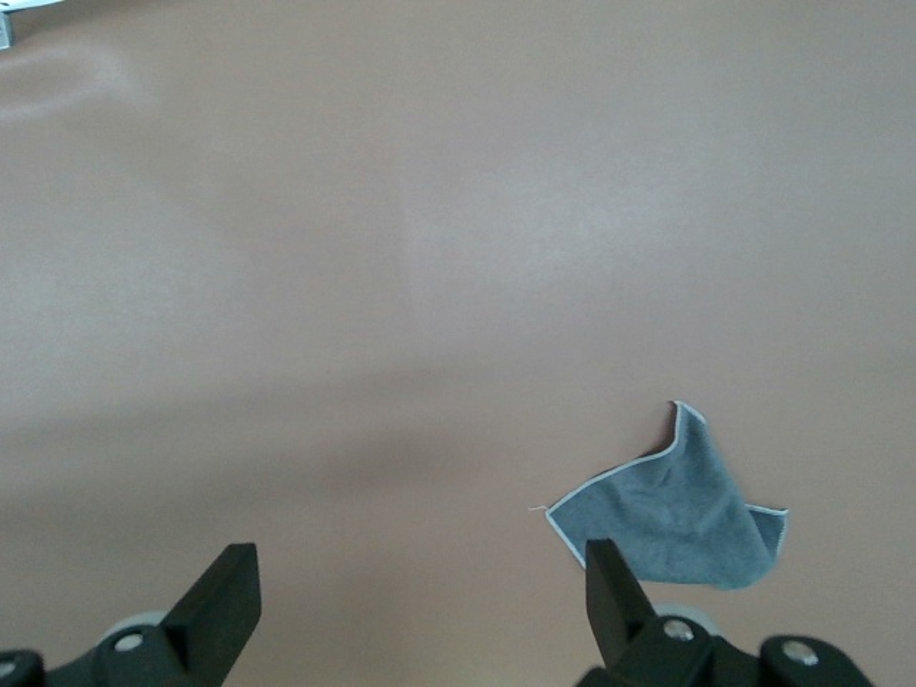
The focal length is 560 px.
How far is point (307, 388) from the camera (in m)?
0.654
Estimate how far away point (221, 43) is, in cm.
61.1
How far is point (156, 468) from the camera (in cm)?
67.1
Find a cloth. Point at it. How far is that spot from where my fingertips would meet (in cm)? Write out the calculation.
Where the fingertips would meet: pixel (425, 547), depth ≈ 16.4 cm
Cloth: pixel (676, 514), depth ≈ 64.2 cm
Ahead = object depth − fingertip depth = 64.2 − 16.4 = 47.8 cm
Right of the fingertips ≈ 26.1 cm
Down from the fingertips ≈ 13.7 cm
Total distance = √(ahead² + right² + down²) = √(47.8² + 26.1² + 13.7²) = 56.2 cm
